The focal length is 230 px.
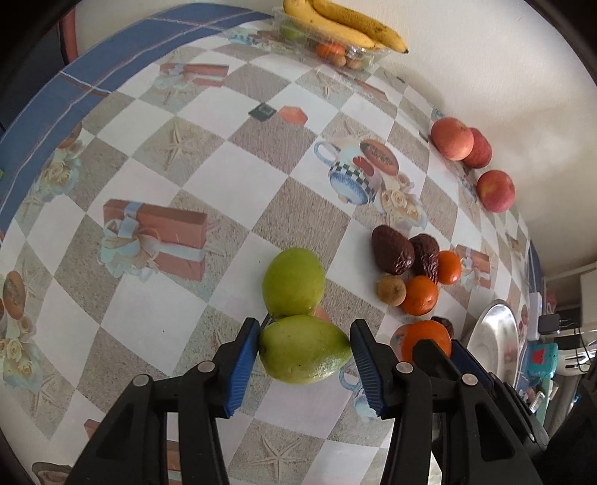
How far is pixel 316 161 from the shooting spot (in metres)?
0.190

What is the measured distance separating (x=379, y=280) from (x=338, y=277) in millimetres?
34

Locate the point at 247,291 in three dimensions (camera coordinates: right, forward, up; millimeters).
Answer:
(-37, 149, -19)

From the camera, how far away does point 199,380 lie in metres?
0.067

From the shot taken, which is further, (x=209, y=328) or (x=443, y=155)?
(x=443, y=155)

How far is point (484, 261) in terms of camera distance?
24.8cm

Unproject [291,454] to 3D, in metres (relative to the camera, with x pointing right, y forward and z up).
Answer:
(-0.009, 0.131, -0.149)

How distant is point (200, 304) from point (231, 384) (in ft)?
0.262

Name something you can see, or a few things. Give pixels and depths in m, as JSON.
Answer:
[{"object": "green pear", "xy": [304, 353], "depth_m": 0.104}]

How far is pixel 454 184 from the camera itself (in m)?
0.255

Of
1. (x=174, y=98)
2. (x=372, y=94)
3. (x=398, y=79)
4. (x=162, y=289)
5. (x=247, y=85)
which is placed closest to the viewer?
(x=162, y=289)

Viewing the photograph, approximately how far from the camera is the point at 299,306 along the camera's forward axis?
132 millimetres

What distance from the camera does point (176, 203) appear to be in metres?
0.144

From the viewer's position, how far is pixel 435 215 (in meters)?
0.228

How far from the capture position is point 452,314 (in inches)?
8.41

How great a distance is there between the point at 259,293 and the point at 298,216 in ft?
0.216

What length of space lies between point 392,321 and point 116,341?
8.55 inches

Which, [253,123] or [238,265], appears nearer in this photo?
[238,265]
